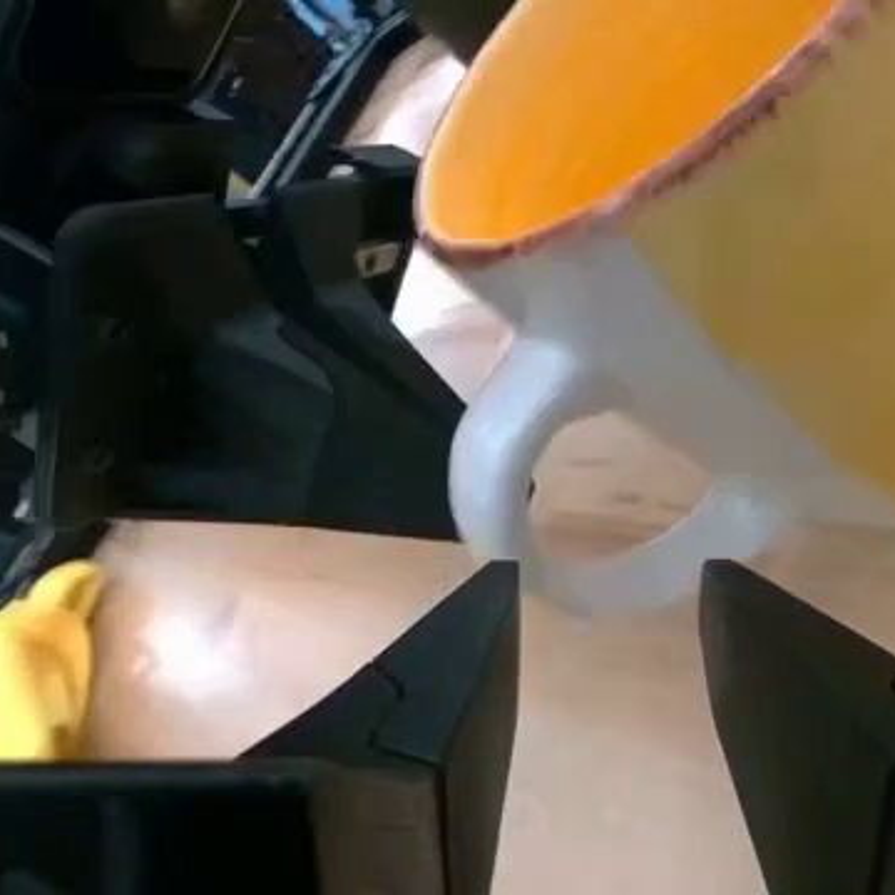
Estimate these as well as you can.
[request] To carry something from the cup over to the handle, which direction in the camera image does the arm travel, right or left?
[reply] Left
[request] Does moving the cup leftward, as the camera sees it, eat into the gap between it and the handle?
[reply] Yes
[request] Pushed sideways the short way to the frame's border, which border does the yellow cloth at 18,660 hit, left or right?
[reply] Left
